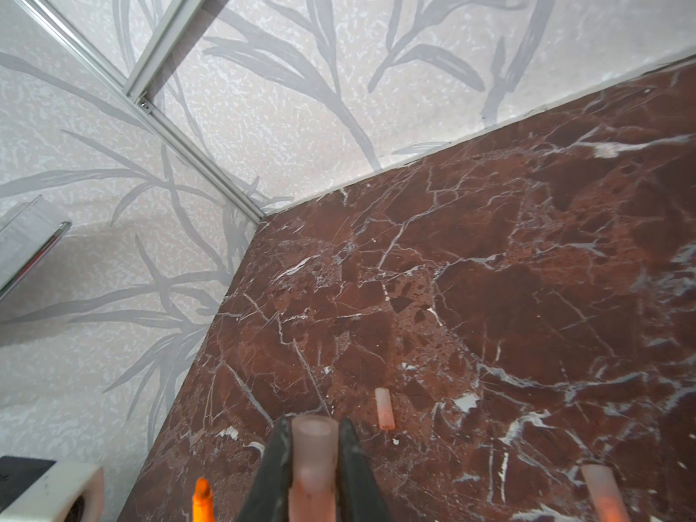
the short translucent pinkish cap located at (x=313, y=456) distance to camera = 7.3cm
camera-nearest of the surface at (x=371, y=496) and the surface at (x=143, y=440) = The surface at (x=371, y=496)
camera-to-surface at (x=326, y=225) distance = 59.1cm
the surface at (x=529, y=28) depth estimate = 40.6cm
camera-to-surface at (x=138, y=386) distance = 55.9cm
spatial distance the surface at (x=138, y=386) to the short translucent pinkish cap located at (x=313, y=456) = 68.0cm
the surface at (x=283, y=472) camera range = 6.6cm
